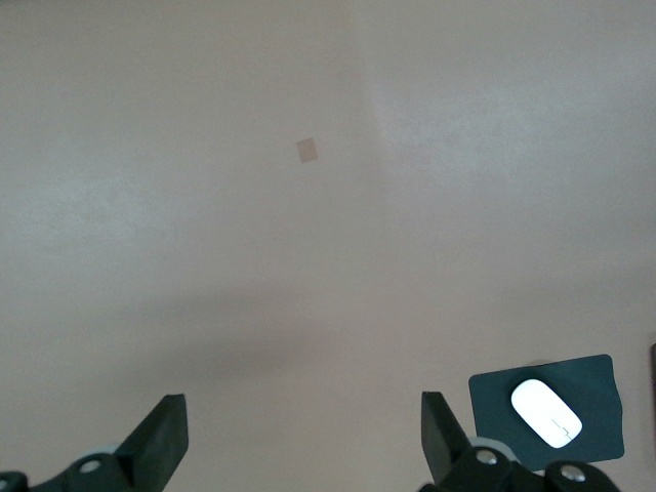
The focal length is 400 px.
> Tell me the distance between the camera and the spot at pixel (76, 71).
53.9 centimetres
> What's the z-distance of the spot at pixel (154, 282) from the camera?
56.8 centimetres
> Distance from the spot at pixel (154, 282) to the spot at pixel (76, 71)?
30.8 centimetres
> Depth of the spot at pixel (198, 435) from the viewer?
59.0 centimetres
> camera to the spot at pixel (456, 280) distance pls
55.6 centimetres
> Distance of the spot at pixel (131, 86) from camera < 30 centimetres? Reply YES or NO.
NO
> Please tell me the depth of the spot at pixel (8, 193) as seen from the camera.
55.8 centimetres
